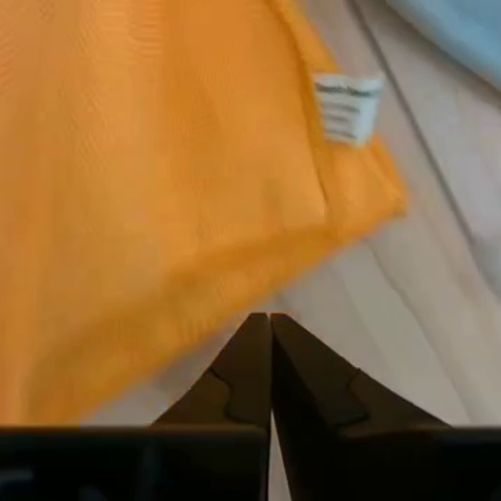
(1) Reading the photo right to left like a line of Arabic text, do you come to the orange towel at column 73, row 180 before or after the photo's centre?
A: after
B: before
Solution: A
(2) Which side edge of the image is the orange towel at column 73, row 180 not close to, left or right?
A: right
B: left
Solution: A
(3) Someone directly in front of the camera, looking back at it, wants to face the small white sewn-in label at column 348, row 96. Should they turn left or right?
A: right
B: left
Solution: B
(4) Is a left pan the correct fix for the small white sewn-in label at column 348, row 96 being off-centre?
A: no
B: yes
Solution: A
